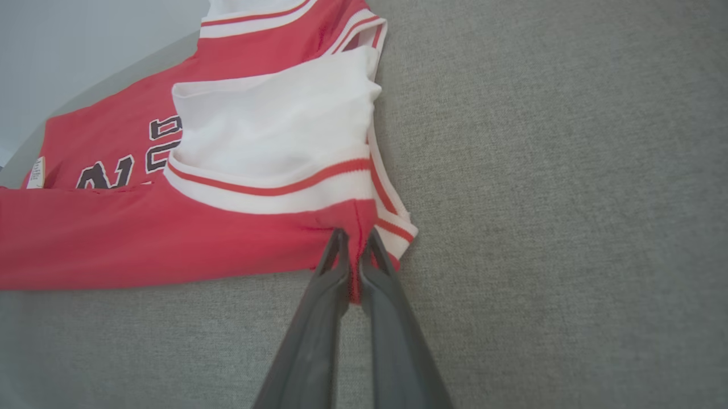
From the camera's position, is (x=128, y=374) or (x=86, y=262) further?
(x=86, y=262)

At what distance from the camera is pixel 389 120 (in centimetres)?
15.5

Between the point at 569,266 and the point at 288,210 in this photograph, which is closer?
the point at 569,266

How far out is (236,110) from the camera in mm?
180

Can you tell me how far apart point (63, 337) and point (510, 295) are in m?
0.27

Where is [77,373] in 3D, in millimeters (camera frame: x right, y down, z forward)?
(-176, 90, 161)

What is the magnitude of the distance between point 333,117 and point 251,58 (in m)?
0.12

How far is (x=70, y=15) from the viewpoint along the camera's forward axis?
1.663 ft

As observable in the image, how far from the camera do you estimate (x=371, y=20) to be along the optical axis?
18.2cm

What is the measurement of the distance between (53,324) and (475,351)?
0.887 feet

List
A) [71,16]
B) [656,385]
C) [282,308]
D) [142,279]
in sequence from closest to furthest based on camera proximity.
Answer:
[656,385] < [282,308] < [142,279] < [71,16]

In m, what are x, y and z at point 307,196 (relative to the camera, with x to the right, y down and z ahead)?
(-0.028, -0.015, 0.137)

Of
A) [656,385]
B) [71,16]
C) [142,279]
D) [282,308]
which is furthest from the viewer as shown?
[71,16]

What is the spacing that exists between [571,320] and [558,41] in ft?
0.47

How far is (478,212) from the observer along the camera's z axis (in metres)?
0.12

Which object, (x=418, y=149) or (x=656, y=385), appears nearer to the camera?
(x=656, y=385)

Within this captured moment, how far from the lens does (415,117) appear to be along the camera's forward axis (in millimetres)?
151

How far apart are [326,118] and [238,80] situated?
0.08 m

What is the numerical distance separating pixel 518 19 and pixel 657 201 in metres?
0.13

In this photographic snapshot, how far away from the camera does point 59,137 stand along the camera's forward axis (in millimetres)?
298

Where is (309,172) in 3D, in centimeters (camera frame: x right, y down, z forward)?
(-2.7, -2.7, 13.9)

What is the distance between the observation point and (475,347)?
0.343 ft

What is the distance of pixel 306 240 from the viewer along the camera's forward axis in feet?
0.43
